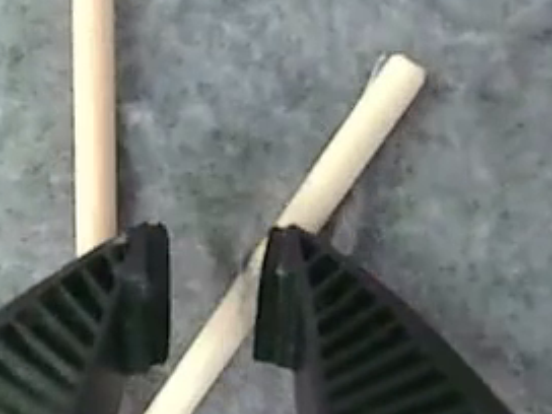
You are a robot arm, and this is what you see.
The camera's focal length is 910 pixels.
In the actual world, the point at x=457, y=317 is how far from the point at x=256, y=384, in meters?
Around 0.030 m, point to point.

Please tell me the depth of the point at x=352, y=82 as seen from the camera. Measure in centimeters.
Roughly 12.2 cm from the viewpoint.

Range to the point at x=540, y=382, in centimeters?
It's 12.5 cm away.

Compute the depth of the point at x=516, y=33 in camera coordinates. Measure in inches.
The camera is 4.6 in from the point at x=516, y=33.

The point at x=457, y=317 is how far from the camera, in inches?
Its depth is about 4.9 in.

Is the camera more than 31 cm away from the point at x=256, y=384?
no

